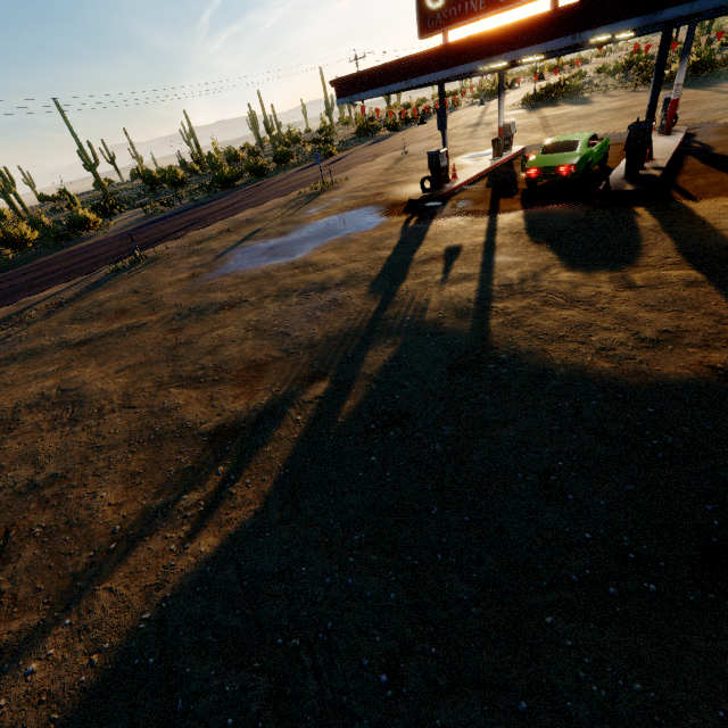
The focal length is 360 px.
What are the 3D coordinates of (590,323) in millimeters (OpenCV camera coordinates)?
(3982, -709, 6387)

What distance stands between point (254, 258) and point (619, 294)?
11391 millimetres

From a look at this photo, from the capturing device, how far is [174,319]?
408 inches

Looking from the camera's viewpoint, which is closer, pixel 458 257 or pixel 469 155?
pixel 458 257

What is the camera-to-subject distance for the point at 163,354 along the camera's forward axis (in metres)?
8.73

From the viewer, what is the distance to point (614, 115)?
2492 cm

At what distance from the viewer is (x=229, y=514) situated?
15.5 ft

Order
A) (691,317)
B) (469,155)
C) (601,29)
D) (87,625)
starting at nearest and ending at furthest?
(87,625)
(691,317)
(601,29)
(469,155)

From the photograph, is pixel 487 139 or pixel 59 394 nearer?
pixel 59 394

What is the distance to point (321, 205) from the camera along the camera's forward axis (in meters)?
18.7

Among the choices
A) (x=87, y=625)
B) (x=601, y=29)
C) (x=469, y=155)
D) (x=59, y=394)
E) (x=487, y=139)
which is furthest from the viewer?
(x=487, y=139)

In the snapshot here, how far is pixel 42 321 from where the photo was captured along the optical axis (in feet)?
40.4

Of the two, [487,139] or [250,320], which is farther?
[487,139]

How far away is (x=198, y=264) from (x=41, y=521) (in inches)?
435

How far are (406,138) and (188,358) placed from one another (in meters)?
36.3

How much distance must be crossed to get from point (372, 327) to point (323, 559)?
484 centimetres

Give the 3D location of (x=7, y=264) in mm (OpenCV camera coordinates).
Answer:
(-20742, -5789, 21172)

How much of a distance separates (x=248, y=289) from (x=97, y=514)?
7.37 metres

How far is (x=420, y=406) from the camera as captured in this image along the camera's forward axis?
5590 millimetres

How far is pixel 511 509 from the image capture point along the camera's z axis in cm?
399

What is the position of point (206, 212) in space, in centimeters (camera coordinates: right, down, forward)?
(-1004, -967, 2319)

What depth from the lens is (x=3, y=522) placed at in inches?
211

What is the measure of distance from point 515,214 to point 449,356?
798 centimetres
